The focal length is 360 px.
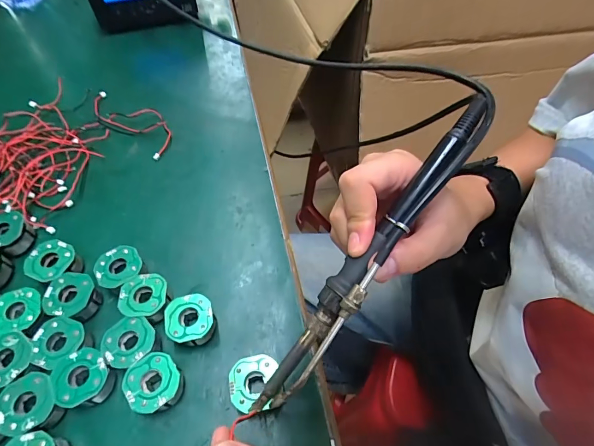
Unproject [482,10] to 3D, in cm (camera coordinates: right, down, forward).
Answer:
(22.0, -25.1, 42.9)

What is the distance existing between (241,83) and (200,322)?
266 mm

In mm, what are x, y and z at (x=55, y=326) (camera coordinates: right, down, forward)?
(-155, 66, 231)

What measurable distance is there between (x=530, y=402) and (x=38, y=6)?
2.305 feet

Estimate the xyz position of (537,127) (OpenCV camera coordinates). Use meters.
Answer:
(0.216, -0.086, 0.326)

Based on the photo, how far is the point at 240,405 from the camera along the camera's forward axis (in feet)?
0.67

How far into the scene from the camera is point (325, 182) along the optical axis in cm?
114.4

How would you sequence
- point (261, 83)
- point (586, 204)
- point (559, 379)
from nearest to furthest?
point (586, 204) → point (559, 379) → point (261, 83)

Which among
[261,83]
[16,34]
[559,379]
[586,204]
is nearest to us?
[586,204]

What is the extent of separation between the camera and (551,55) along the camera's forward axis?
49.4 centimetres

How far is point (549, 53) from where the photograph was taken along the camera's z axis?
492mm

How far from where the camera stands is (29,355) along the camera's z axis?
0.724 ft

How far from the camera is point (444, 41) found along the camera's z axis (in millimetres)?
445

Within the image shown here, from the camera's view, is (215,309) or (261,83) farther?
(261,83)

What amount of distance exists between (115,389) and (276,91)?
22.81 inches

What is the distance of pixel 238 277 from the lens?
271 millimetres

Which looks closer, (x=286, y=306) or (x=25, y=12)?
(x=286, y=306)

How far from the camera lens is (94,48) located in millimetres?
449

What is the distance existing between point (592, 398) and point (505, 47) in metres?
0.44

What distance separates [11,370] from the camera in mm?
216

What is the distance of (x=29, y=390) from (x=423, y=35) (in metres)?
0.49

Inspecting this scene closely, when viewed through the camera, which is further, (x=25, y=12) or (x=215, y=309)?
(x=25, y=12)

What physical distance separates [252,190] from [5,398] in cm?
21.1
